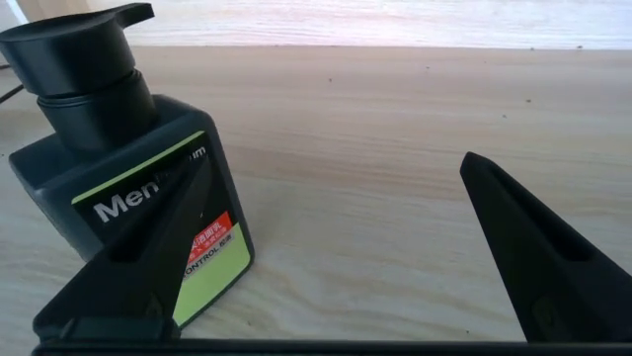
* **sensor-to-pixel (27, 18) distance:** 46 cm.
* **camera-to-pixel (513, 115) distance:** 29 cm.
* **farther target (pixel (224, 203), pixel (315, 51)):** Pixel (315, 51).
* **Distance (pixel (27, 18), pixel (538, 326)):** 66 cm.
